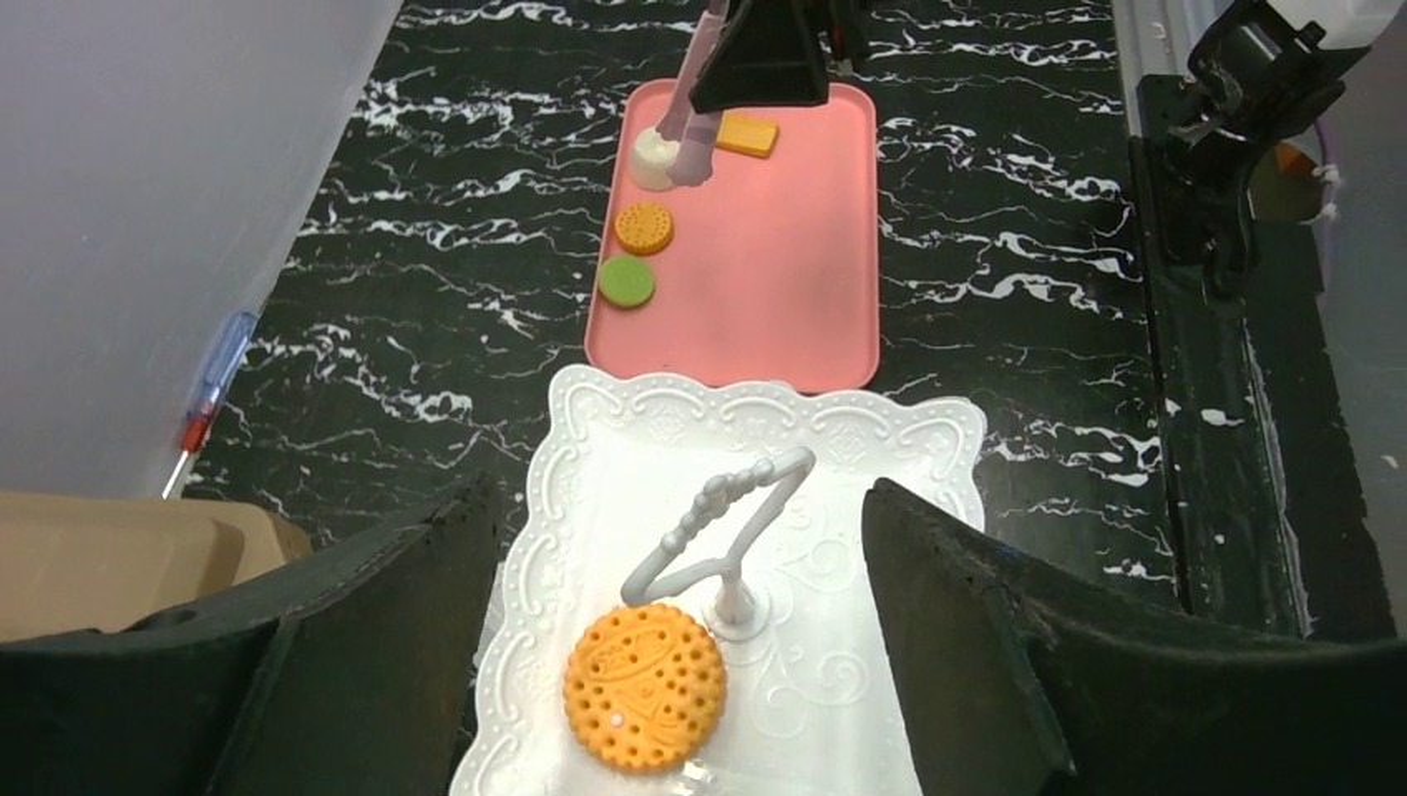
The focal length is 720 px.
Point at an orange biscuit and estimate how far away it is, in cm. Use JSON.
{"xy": [647, 675], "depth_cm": 20.9}
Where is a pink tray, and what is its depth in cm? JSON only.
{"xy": [759, 314], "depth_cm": 55.9}
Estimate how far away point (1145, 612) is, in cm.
8.1
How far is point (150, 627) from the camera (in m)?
0.074
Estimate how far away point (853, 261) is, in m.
0.574
